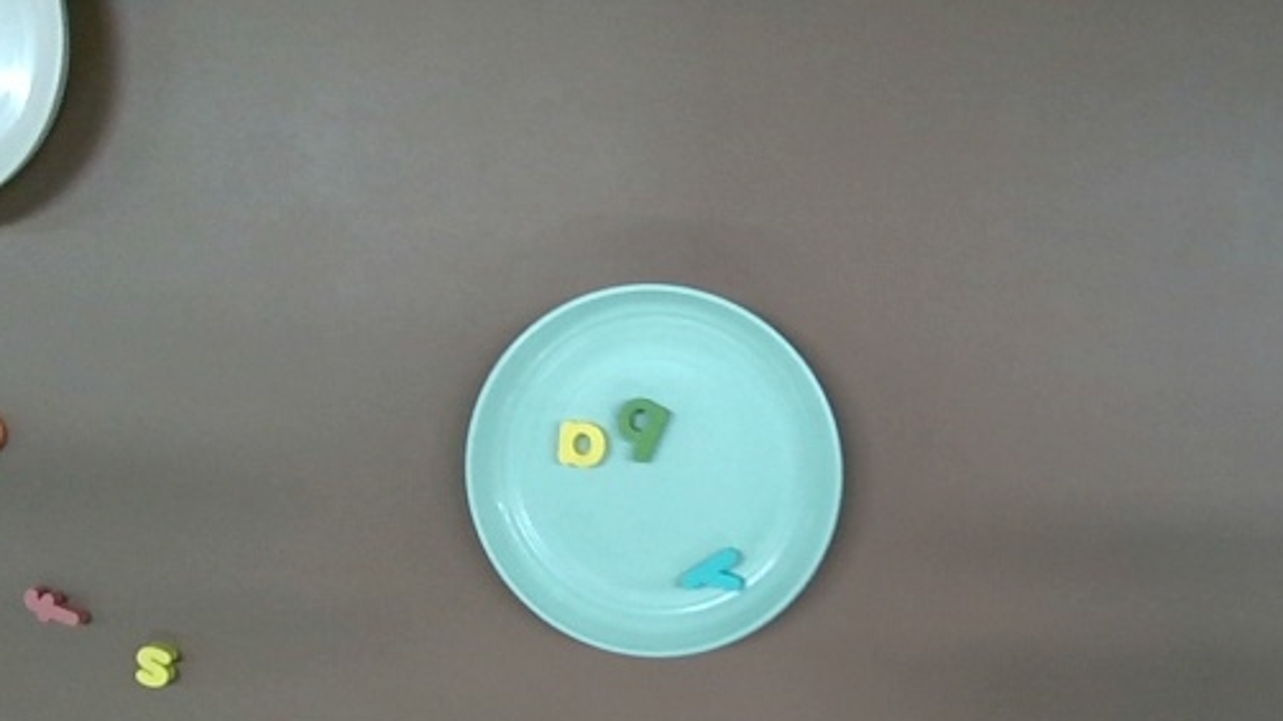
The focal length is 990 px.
<question>Please work out how wide the plate at column 653, row 435 is. Measure in millimetres. Answer in JSON.</question>
<answer>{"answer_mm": 199}</answer>
<question>From this vantage point, how far off is the plate at column 653, row 435? Measure in millimetres. Answer in JSON.</question>
<answer>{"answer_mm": 535}</answer>
